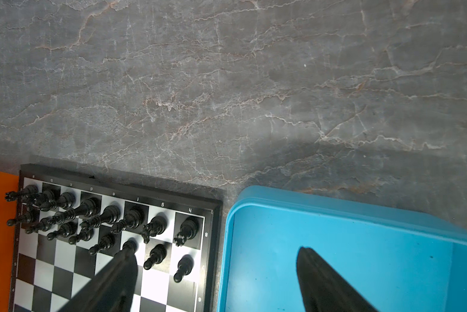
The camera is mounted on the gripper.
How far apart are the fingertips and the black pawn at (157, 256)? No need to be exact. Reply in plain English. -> Distance is 14 centimeters.
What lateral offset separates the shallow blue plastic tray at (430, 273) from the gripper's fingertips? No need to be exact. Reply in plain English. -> About 18 centimeters right, I think.
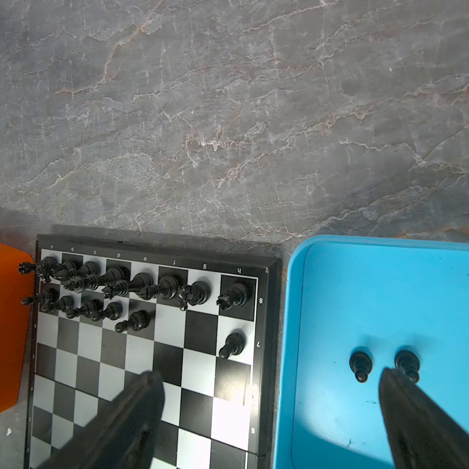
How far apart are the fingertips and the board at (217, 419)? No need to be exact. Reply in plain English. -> Distance is 15 centimeters.
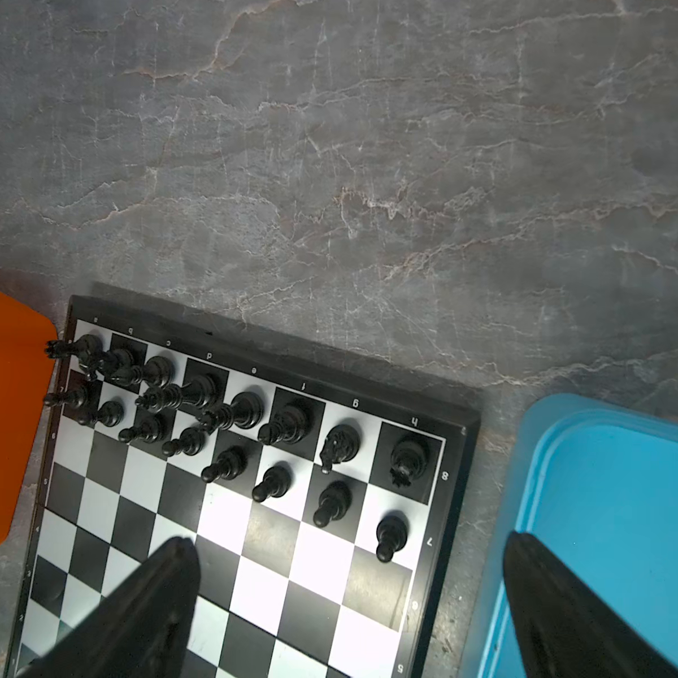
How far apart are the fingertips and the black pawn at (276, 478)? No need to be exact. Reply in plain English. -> Distance is 12 centimeters.
